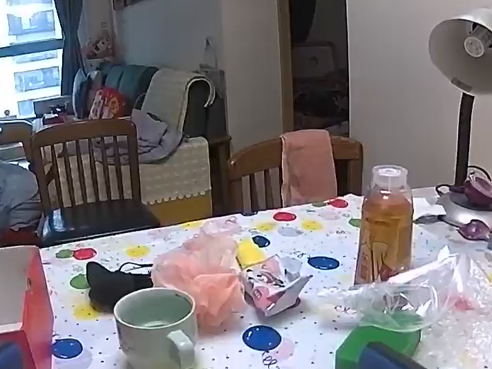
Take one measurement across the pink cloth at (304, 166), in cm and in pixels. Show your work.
True size: about 15.7 cm
Edge pixels: (280, 169), (334, 164)
Apparent size = sqrt((334 - 280)^2 + (169 - 164)^2) = 54 px
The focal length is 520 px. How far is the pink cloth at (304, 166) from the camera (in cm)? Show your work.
Distance from the camera = focal length * true size / apparent size = 520 * 15.7 / 54 = 151.2 cm
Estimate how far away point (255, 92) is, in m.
2.398
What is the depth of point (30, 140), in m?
1.987
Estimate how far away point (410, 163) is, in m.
1.260
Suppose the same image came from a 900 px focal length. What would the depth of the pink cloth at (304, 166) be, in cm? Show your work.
Distance from the camera = focal length * true size / apparent size = 900 * 15.7 / 54 = 261.7 cm
